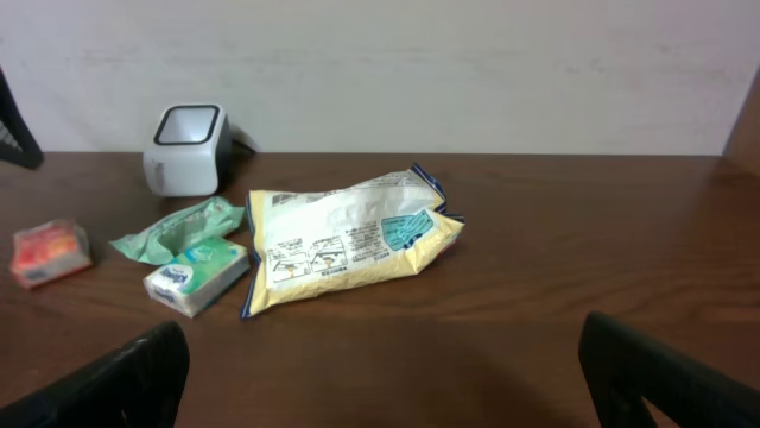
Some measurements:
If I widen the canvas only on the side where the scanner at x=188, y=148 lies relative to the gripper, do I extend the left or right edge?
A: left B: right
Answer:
A
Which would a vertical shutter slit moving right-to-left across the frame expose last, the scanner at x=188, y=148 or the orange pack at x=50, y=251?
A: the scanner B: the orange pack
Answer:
B
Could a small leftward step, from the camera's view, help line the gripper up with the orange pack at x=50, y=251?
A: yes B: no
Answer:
A
